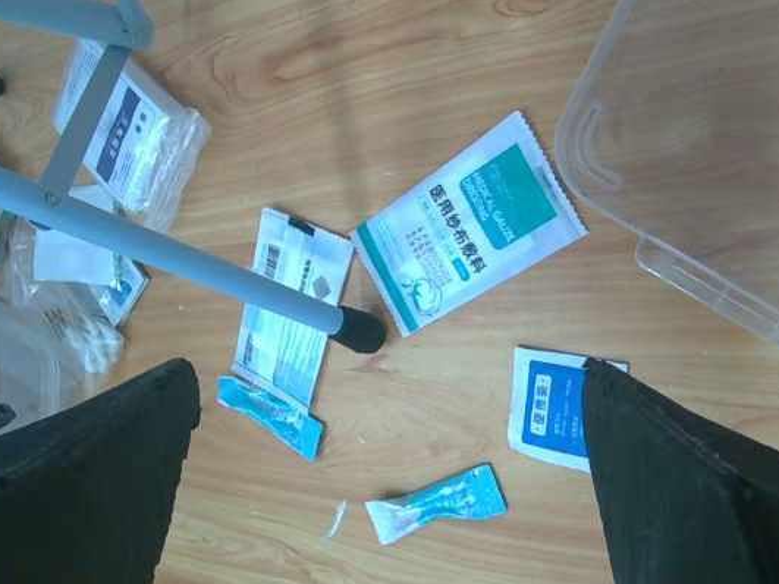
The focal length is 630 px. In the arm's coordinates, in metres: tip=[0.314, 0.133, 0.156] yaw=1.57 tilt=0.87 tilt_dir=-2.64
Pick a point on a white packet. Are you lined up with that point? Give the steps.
White packet: pixel (484, 217)
Where the gripper would land if lowered vertically: (558, 298)
Gap right in the image ≈ -0.033 m
Gap up in the image ≈ 0.034 m
Image right, in the arm's axes = (cos(yaw), sin(yaw)) = (cos(1.57), sin(1.57)) = (0.001, 1.000)
Image up, in the arm's axes = (-sin(yaw), cos(yaw)) = (-1.000, 0.001)
Move = gap right × image right + gap up × image up = -0.033 × (0.001, 1.000) + 0.034 × (-1.000, 0.001) = (-0.034, -0.033) m
New position = tip + move = (0.314, 0.133) + (-0.034, -0.033) = (0.280, 0.100) m
Distance to move = √((-0.034)² + (-0.033)²) = 0.047 m
Lined up (within 0.02 m)? 0.047 ≥ 0.02, so no
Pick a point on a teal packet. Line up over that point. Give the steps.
Teal packet: pixel (467, 499)
Where the gripper would land if lowered vertically: (558, 298)
Gap right in the image ≈ -0.042 m
Gap up in the image ≈ -0.101 m
Image right, in the arm's axes = (cos(yaw), sin(yaw)) = (cos(1.57), sin(1.57)) = (0.001, 1.000)
Image up, in the arm's axes = (-sin(yaw), cos(yaw)) = (-1.000, 0.001)
Move = gap right × image right + gap up × image up = -0.042 × (0.001, 1.000) + (-0.101) × (-1.000, 0.001) = (0.101, -0.042) m
New position = tip + move = (0.314, 0.133) + (0.101, -0.042) = (0.415, 0.091) m
Distance to move = √(0.101² + (-0.042)²) = 0.109 m
Lined up already (within 0.02 m)? 0.109 ≥ 0.02, so no
